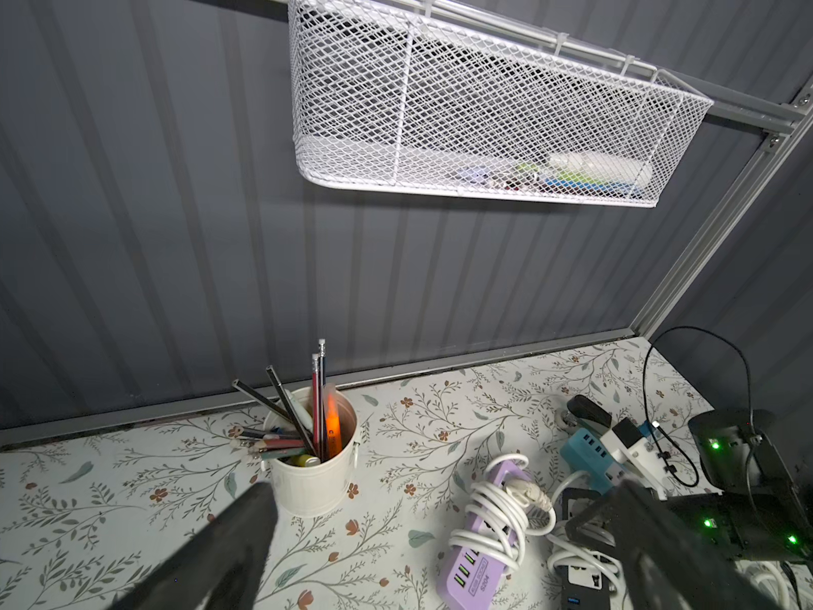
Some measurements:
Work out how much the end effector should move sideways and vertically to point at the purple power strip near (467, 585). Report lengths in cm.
Depth aside, aligning with the purple power strip near (467, 585) needs a move of 2.5 cm right and 30.3 cm down.
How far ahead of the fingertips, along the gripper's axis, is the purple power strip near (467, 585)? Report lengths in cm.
The remaining forward travel before the fingers are even with the purple power strip near (467, 585) is 12.5 cm.
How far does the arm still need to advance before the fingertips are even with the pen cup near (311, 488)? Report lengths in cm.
The approach-axis offset between the TCP and the pen cup near (311, 488) is 17.6 cm.
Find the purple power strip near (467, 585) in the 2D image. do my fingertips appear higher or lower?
The fingertips are higher in the 2D image.
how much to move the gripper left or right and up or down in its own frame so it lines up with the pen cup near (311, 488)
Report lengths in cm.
The in-plane displacement from the gripper axis to the pen cup near (311, 488) amounts to 13.6 cm left and 23.4 cm down.
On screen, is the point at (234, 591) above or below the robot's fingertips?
The point at (234, 591) appears below the robot's fingertips in the image.
